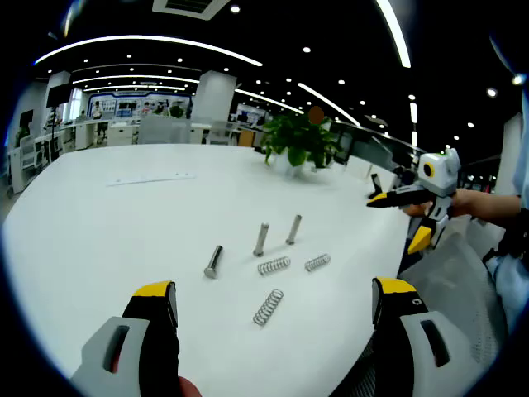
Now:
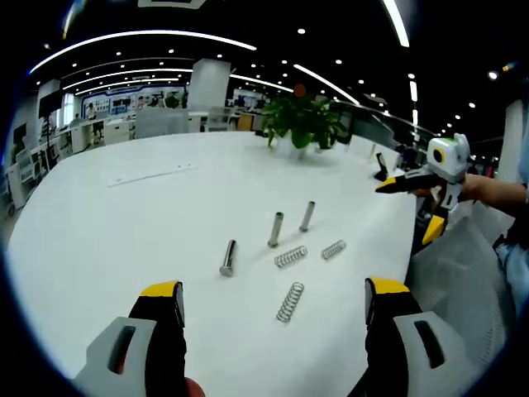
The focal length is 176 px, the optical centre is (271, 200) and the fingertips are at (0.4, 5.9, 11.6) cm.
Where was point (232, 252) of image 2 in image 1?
[218, 257]
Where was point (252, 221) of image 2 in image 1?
[240, 230]
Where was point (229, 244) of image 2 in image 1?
[216, 249]
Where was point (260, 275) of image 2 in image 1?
[242, 280]
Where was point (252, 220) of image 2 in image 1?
[240, 230]
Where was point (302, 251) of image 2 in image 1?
[286, 262]
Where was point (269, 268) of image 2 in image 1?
[252, 274]
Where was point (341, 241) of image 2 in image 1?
[326, 255]
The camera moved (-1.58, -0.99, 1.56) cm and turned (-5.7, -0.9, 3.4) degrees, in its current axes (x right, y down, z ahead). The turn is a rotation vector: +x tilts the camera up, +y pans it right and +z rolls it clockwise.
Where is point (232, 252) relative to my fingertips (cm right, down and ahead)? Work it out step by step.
Same point in image 1: (218, 257)
Lens distortion: too large to triangulate
Depth ≈ 23.6 cm
Right of the camera ≈ -5.5 cm
Down from the camera ≈ 7.3 cm
From the fingertips = (right, down, depth) − fingertips = (-5.5, 7.3, 23.6) − (0.4, 5.9, 11.6) = (-5.9, 1.4, 12.0) cm
Would the fingertips close on that exact spot? no
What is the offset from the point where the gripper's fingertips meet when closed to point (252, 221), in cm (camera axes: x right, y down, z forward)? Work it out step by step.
Same point in image 1: (240, 230)
Lens distortion: small
Without the rotation = (240, 230) rotated by (5.7, 0.9, -3.4) degrees = (244, 214)
Disparity in x = 244 − 252 = -8 px, too small to triangulate
Depth ≈ 31.9 cm
Right of the camera = (x − centre x) × depth ÷ focal length = (252 − 271) × 31.9 ÷ 176 = -3.4 cm
Down from the camera = (y − centre y) × depth ÷ focal length = (221 − 200) × 31.9 ÷ 176 = 3.8 cm
From the fingertips = (right, down, depth) − fingertips = (-3.4, 3.8, 31.9) − (0.4, 5.9, 11.6) = (-3.8, -2.1, 20.3) cm
Would the fingertips close on that exact spot? no
